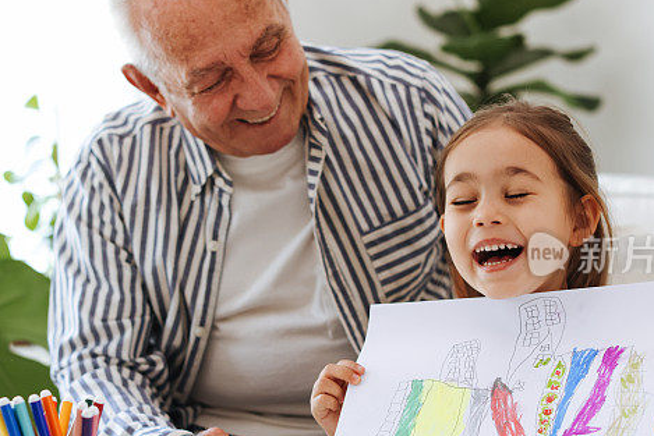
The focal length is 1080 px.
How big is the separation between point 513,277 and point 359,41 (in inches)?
72.7

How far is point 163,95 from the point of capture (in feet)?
4.72

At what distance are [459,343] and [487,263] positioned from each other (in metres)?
0.09

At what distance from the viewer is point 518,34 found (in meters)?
2.69

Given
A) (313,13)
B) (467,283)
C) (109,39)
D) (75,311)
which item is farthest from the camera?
(313,13)

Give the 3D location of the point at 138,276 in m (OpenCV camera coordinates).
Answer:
(-0.25, 0.08, 1.45)

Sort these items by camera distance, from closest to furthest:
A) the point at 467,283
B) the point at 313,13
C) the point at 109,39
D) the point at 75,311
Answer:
1. the point at 467,283
2. the point at 75,311
3. the point at 109,39
4. the point at 313,13

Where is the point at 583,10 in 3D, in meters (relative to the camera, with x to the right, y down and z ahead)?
(0.67, -0.54, 2.88)

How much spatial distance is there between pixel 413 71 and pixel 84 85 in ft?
2.49

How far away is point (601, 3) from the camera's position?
2847 mm

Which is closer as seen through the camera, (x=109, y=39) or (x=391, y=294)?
(x=391, y=294)

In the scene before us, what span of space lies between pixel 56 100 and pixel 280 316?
0.85 metres

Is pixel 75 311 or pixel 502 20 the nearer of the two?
pixel 75 311

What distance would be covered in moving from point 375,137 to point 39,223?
0.96 metres

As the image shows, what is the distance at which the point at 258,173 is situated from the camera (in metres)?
1.50

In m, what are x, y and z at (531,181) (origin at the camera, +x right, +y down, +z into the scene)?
(0.21, -0.04, 1.10)

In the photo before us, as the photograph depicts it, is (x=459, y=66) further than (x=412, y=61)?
Yes

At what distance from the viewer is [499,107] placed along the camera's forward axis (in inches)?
47.9

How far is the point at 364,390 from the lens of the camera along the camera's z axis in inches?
41.6

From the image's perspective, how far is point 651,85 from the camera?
2.77 meters

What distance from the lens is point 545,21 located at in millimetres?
2958

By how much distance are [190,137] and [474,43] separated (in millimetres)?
1305

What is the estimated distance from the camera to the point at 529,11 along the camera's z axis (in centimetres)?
268
